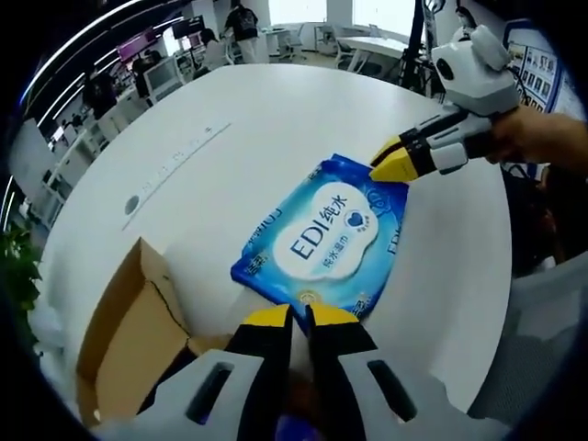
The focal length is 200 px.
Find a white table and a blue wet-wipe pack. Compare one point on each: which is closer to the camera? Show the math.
White table: pixel (230, 138), depth ≈ 31.5 cm
Blue wet-wipe pack: pixel (326, 239), depth ≈ 16.9 cm
Compare the depths: 16.9 < 31.5
Closer to the camera: blue wet-wipe pack
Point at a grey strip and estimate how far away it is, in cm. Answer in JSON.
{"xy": [175, 161], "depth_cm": 29.9}
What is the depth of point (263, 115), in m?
0.350
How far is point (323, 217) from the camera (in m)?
0.181
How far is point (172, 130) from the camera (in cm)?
37.0
